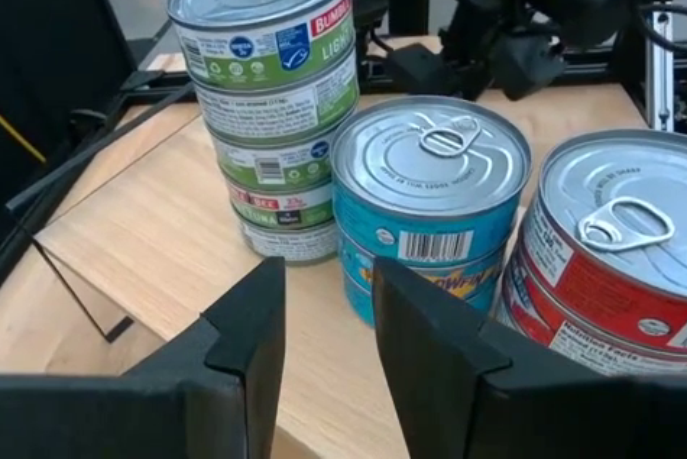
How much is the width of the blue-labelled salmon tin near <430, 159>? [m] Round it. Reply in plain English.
roughly 0.08m
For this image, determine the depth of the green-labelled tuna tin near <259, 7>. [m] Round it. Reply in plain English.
It's roughly 0.20m from the lens.
